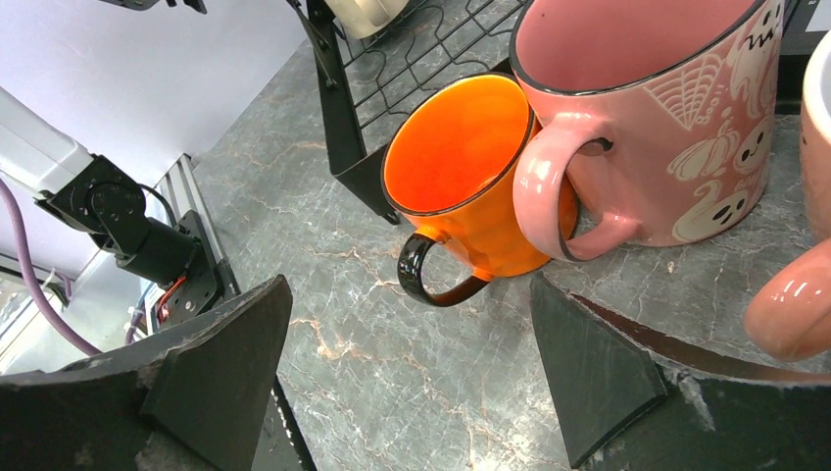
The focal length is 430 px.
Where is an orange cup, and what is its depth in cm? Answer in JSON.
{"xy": [460, 157], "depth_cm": 26.4}
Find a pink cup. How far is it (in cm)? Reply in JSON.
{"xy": [648, 129], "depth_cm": 14.3}
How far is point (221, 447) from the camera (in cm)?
9.6
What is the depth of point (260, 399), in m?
0.119
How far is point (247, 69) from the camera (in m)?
0.718
